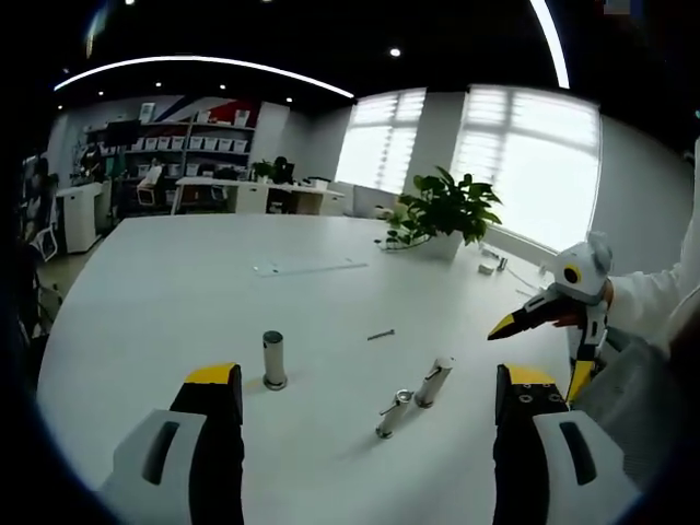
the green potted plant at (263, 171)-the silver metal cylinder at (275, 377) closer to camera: silver metal cylinder
